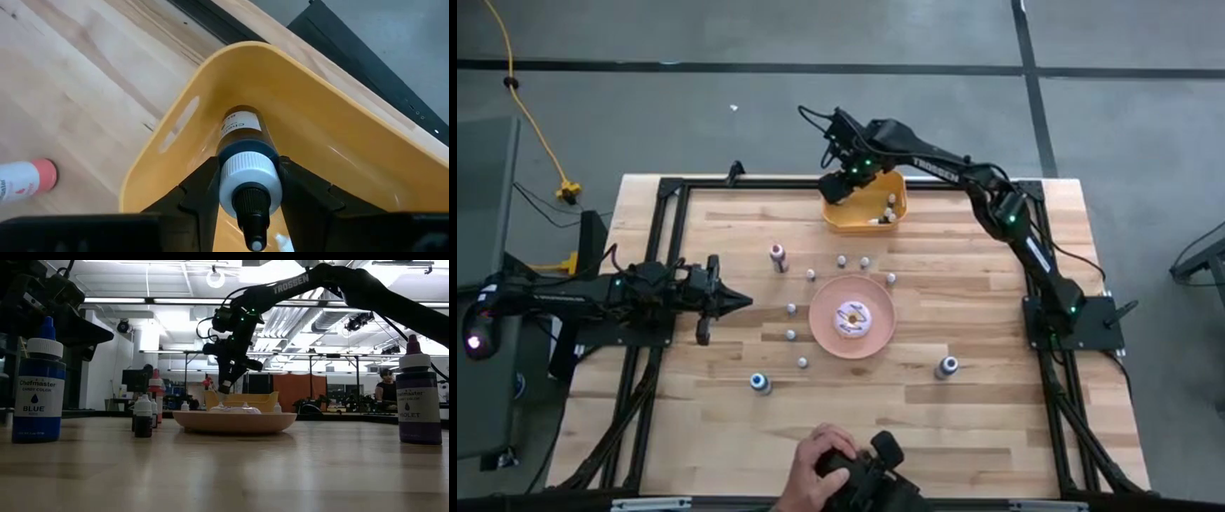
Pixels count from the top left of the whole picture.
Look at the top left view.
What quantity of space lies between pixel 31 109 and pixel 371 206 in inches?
12.31

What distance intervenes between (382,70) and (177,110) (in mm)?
550

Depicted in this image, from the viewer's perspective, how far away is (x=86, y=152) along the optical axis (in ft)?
0.77

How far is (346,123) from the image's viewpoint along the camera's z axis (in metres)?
0.15

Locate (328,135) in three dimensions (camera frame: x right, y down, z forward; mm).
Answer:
(84, 7, 189)

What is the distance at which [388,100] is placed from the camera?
20.25 inches

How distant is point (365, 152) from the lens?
6.84 inches

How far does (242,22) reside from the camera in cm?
20.3

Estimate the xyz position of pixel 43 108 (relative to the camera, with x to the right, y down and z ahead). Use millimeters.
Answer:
(-197, -19, 241)

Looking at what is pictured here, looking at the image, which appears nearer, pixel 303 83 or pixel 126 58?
pixel 303 83

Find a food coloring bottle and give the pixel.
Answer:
[241,157]

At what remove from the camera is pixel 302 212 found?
75mm

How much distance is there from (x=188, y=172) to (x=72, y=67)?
16.7 cm

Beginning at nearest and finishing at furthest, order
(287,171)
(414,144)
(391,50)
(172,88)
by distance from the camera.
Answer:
(287,171), (414,144), (172,88), (391,50)

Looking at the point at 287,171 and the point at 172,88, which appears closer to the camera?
the point at 287,171

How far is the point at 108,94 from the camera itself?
0.757ft

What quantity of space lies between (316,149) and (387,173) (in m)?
0.06

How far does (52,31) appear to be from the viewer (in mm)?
241
